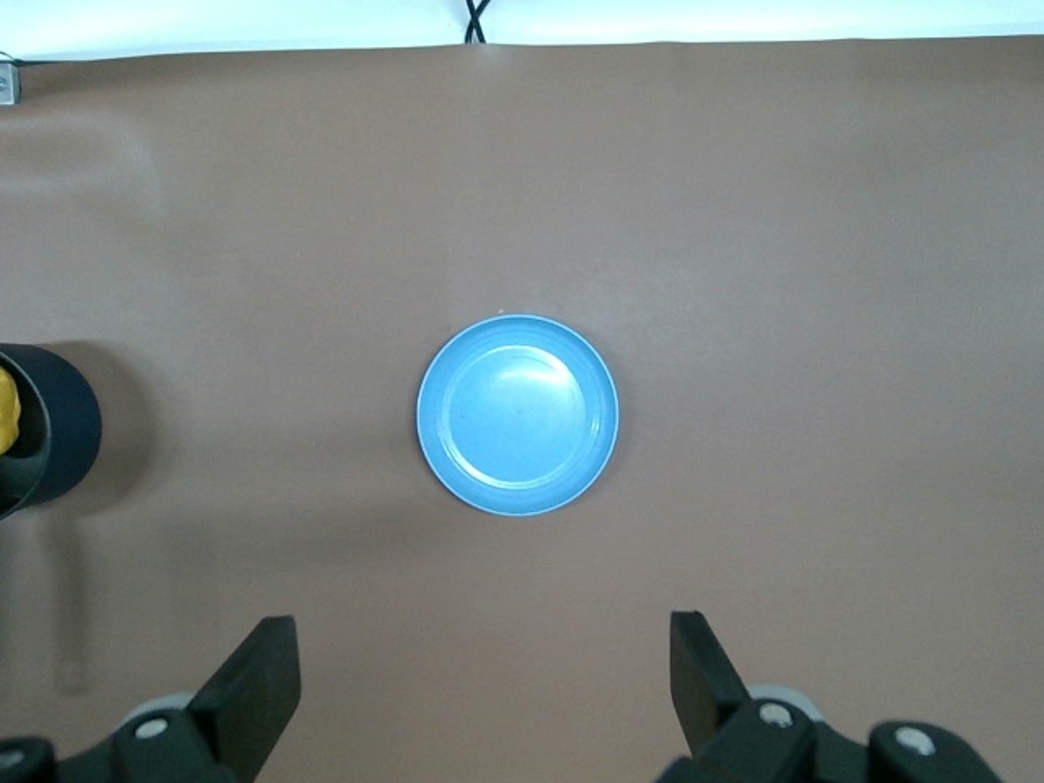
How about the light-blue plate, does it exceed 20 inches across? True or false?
False.
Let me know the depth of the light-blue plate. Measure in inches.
24.9 inches.
